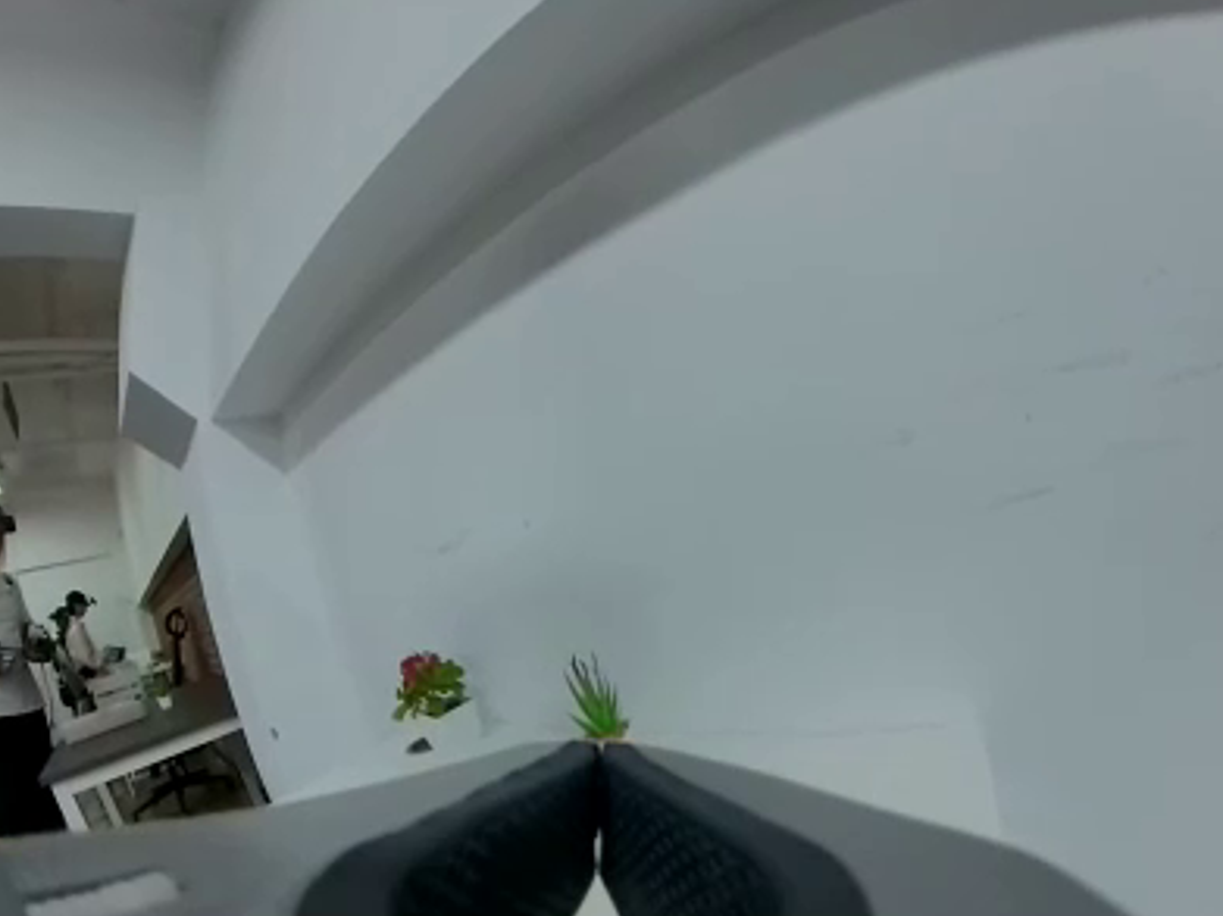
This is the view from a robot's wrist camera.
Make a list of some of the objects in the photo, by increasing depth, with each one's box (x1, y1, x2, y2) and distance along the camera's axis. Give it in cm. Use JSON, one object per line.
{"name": "green potted plant", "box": [566, 657, 629, 744], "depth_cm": 46.9}
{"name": "green potted plant", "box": [391, 653, 482, 753], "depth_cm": 60.3}
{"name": "red flower plant", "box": [394, 653, 469, 722], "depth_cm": 60.5}

